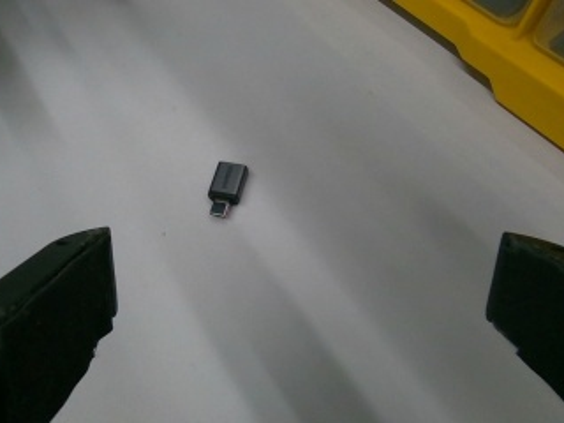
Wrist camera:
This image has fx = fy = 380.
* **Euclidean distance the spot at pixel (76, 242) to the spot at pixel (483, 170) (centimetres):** 17
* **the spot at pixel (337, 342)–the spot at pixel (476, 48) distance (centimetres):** 15
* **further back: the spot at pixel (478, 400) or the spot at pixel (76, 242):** spot at pixel (478, 400)
